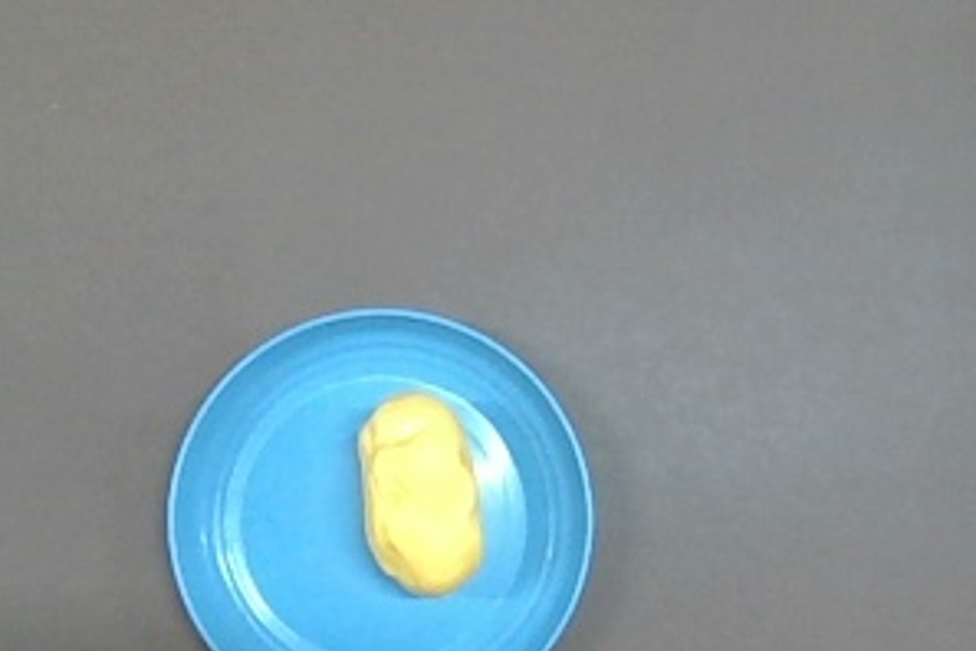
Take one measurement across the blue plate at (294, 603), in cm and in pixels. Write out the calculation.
True span ≈ 19.8 cm
Opposite edges: (169, 521), (593, 521)
Apparent span = 593 − 169 = 424 px
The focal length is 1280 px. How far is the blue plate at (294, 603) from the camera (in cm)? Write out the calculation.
Depth = focal length × true span ÷ apparent span = 1280 × 19.8 ÷ 424 = 59.8 cm
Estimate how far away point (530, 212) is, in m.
0.616
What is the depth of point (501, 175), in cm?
61.5
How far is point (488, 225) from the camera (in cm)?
61.6
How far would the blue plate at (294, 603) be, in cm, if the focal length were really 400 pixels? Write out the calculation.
Depth = focal length × true span ÷ apparent span = 400 × 19.8 ÷ 424 = 18.7 cm
